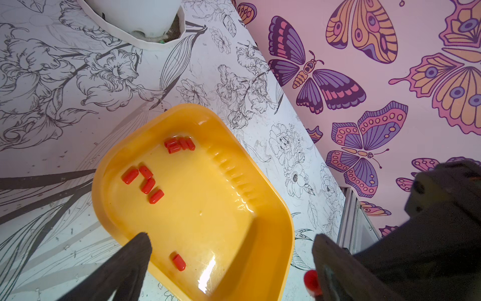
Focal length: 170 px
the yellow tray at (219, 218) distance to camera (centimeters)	25.9
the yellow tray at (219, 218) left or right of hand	left
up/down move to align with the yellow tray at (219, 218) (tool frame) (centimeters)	down: 12.0
